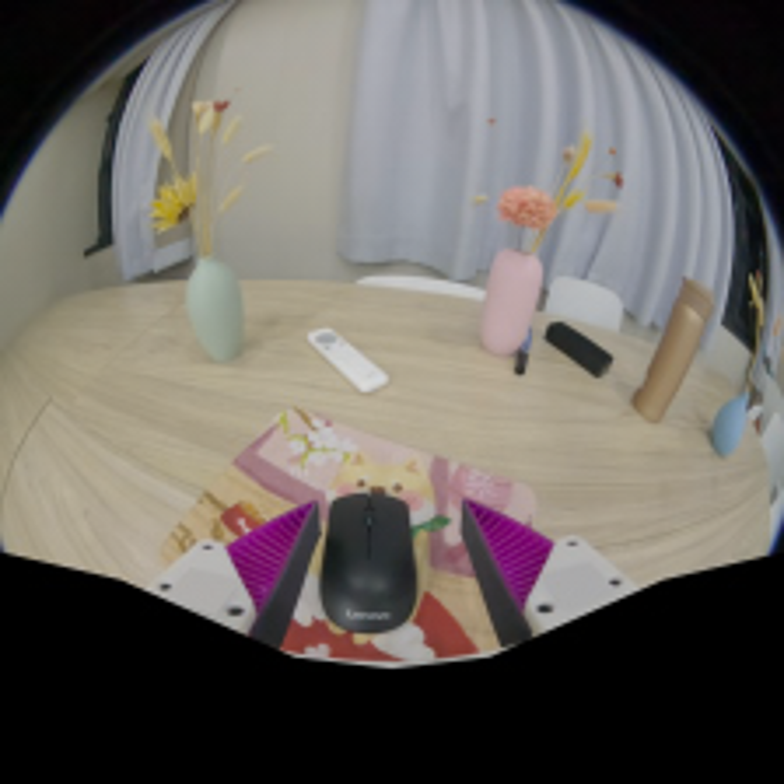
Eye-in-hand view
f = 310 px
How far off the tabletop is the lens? Approximately 214 mm
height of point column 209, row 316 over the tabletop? Approximately 76 mm
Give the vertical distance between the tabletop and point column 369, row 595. Approximately 37 mm
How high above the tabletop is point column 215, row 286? Approximately 109 mm
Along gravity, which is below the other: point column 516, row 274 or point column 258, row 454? Point column 258, row 454
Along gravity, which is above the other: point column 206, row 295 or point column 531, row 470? Point column 206, row 295
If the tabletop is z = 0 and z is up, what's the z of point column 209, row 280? Approximately 118 mm
